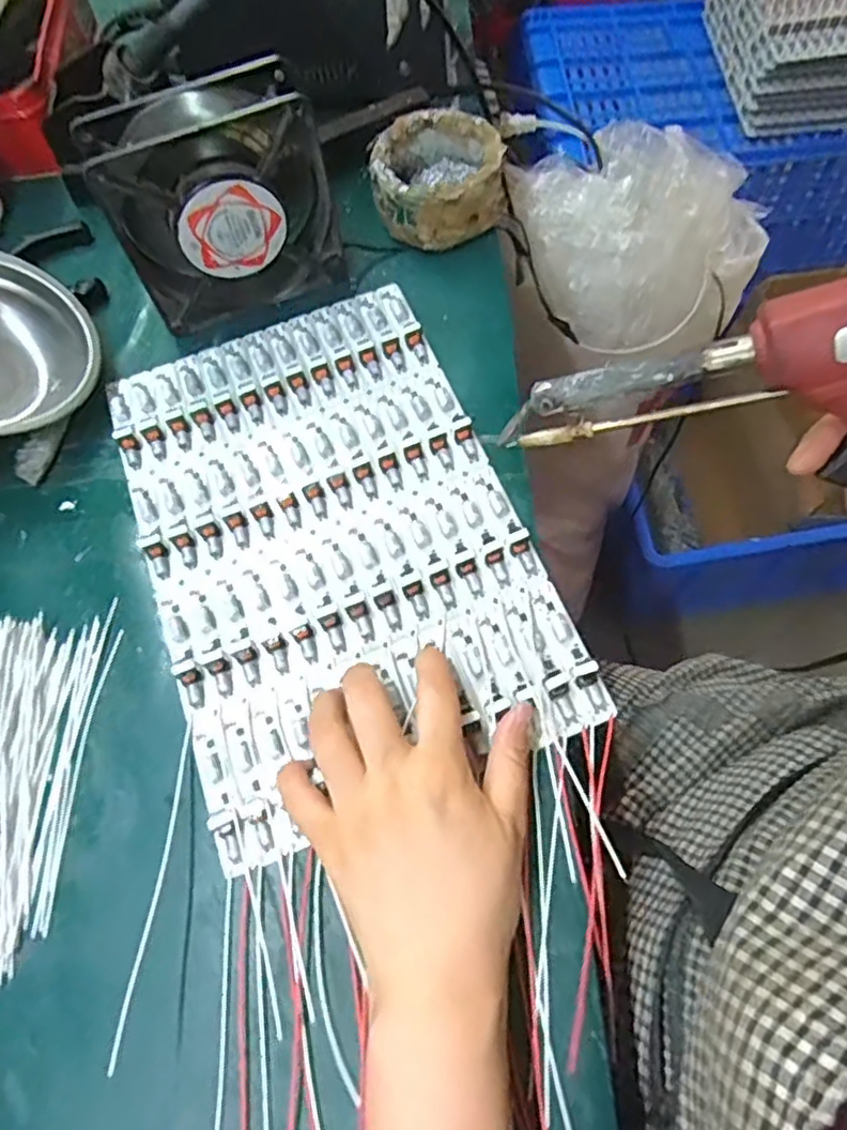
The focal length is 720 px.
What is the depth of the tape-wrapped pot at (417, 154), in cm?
46.8
